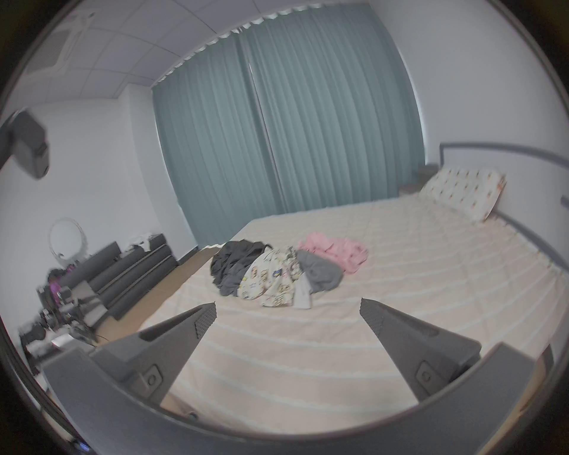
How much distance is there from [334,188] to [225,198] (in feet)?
4.47

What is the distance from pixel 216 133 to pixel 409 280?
2.18 meters

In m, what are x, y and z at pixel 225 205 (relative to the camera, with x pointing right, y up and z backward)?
(-0.796, 0.301, -1.982)

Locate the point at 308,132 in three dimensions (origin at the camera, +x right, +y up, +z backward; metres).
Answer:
(0.247, 0.978, -1.416)

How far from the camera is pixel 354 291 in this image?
467 mm

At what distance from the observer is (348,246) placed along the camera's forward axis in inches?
24.44

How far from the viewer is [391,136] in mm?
1253

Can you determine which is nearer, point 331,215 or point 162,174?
point 331,215

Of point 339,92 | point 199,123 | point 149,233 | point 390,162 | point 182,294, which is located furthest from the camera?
point 149,233

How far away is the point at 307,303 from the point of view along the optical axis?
46.7 cm

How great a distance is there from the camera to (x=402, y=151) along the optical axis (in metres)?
1.29

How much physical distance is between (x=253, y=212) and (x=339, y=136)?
1.32 meters

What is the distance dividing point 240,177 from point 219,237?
1007 millimetres

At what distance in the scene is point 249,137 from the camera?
1.55 m

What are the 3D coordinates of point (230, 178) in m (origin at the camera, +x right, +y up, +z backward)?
(-0.674, 0.611, -1.807)

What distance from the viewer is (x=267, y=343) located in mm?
371

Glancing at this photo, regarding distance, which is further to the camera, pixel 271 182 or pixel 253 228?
pixel 271 182

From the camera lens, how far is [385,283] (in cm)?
44.8

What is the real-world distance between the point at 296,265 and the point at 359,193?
4.415ft

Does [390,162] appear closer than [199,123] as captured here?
Yes

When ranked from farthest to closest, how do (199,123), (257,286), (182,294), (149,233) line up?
(149,233)
(199,123)
(182,294)
(257,286)

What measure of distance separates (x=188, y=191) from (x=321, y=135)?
6.389 feet

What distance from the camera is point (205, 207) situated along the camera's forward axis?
2.07m
